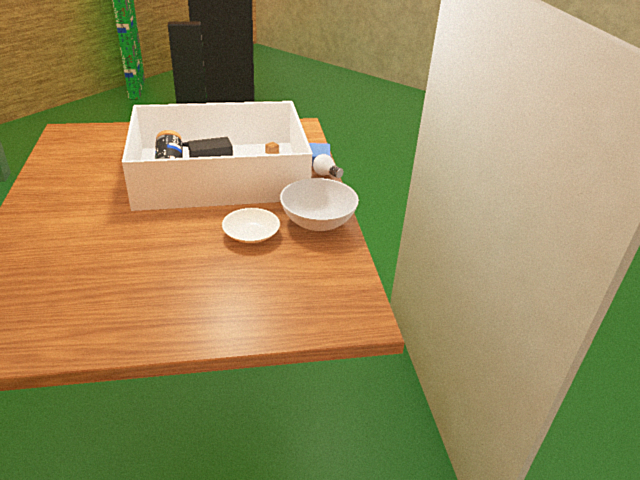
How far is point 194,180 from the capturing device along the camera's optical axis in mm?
1176

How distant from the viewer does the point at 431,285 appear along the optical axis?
171.0 cm

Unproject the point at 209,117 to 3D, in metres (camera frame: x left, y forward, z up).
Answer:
(0.287, 1.407, 0.318)

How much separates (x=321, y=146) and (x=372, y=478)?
965mm

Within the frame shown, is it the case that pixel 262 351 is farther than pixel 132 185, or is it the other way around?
pixel 132 185

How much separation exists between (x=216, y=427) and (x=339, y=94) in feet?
9.495

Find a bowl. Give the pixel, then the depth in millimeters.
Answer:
(250, 225), 1161 millimeters

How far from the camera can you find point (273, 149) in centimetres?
141.4

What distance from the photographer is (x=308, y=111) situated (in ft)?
12.229

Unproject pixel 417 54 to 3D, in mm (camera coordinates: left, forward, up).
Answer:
(-732, 4065, 1392)

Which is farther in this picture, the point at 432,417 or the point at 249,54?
the point at 249,54

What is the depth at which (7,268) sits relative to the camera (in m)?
1.015

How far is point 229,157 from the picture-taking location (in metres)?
1.160

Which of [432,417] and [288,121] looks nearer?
[288,121]

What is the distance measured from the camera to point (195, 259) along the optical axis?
3.492 ft

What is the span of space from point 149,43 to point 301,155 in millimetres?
3309

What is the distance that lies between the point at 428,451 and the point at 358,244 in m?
0.865

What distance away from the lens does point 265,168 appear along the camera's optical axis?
3.911 ft
